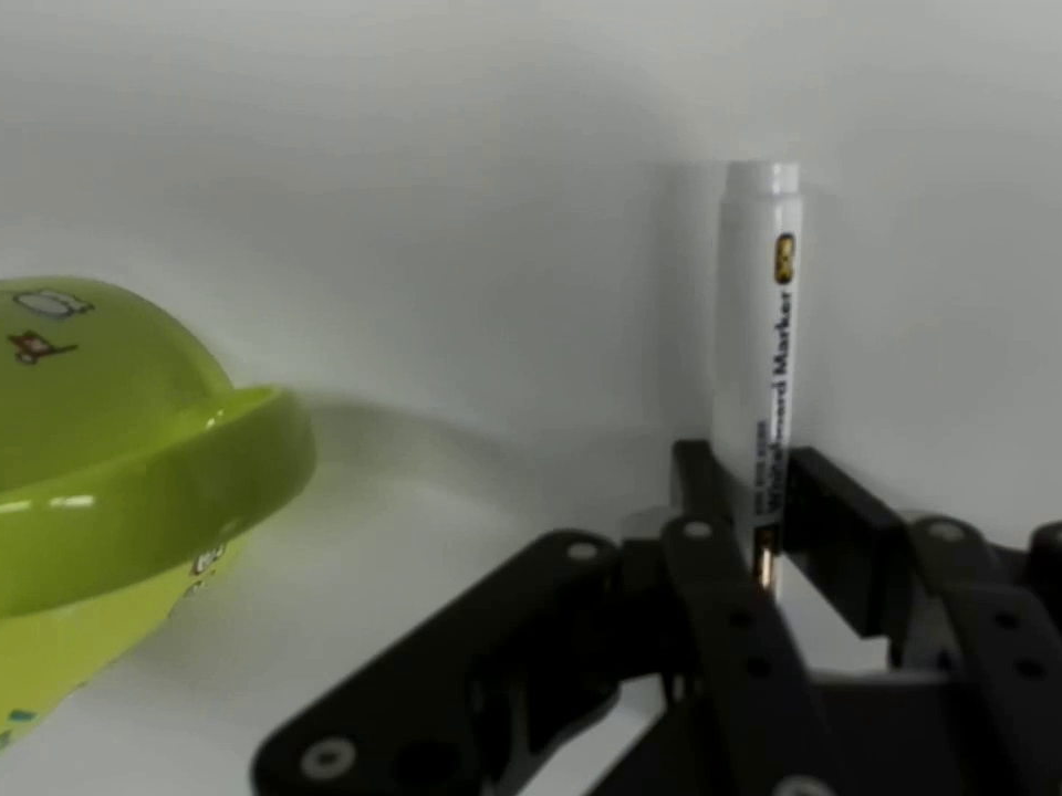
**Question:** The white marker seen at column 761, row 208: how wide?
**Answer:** 0.015m

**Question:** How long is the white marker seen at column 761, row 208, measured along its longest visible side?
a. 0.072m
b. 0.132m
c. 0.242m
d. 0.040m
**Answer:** a

